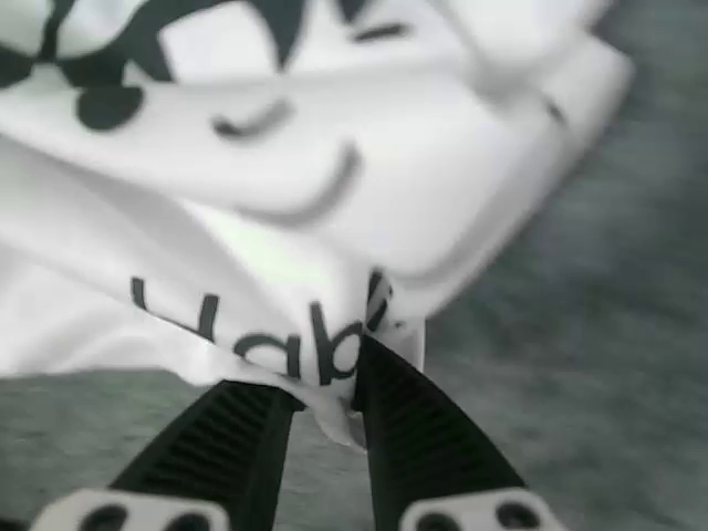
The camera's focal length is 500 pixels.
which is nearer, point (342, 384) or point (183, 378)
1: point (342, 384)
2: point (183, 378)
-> 1: point (342, 384)
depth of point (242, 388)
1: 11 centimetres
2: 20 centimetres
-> 1: 11 centimetres
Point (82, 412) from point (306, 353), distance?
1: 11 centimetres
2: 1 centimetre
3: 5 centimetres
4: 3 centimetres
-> 1: 11 centimetres
